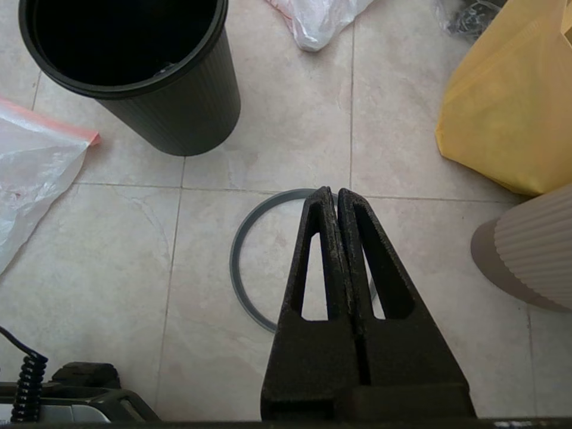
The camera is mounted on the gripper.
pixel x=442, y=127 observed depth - 66.1 centimeters.
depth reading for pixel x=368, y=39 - 73.3 centimeters.
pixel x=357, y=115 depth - 70.8 centimeters.
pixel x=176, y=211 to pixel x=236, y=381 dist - 30.7 centimeters.
